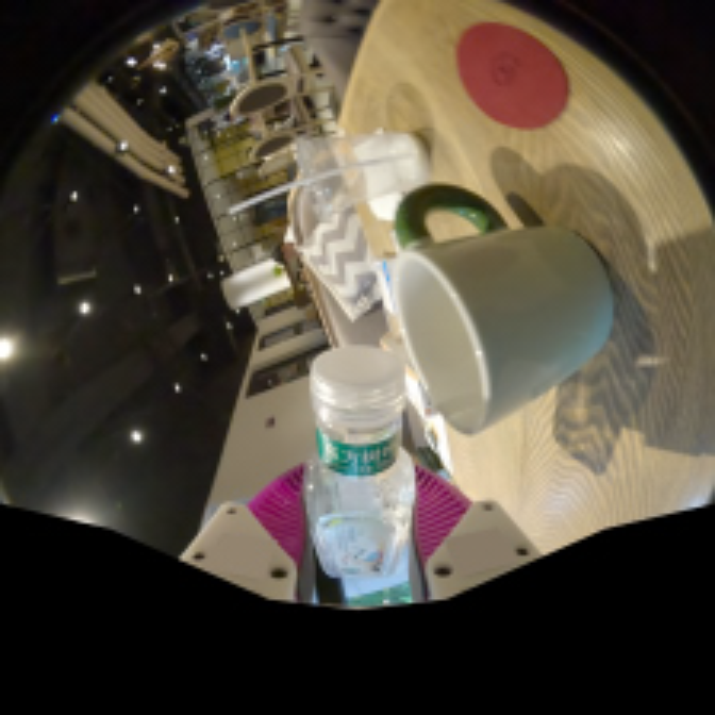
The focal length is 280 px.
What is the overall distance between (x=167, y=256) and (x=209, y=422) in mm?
2858

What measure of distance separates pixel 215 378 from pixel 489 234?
4728 mm

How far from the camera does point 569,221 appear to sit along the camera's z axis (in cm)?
10.2

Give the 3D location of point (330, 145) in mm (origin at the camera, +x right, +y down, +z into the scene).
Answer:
(-25, -188, 194)

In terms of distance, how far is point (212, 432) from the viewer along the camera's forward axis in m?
3.00

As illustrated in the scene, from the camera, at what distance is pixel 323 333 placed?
16.374ft

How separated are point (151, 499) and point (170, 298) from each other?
3.30 metres

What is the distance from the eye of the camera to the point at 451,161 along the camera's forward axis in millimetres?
175

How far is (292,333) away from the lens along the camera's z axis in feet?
18.59

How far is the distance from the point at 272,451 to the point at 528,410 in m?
2.57

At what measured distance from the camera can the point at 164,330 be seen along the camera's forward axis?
329.1 cm

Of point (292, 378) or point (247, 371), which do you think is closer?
point (292, 378)

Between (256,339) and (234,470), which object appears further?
(256,339)

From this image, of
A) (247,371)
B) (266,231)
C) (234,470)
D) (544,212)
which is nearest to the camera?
(544,212)

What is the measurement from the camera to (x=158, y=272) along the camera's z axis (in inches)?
138.59

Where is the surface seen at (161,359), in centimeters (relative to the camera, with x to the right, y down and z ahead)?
(-263.5, 3.3, 305.3)

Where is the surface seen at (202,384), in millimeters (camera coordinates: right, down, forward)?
(-2413, 435, 3850)

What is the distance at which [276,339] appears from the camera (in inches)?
222.09

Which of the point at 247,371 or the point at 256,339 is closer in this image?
the point at 247,371

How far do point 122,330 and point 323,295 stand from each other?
9.120ft

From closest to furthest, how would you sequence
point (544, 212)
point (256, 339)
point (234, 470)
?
1. point (544, 212)
2. point (234, 470)
3. point (256, 339)

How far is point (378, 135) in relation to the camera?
202mm

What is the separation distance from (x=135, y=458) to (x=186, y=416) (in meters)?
1.09
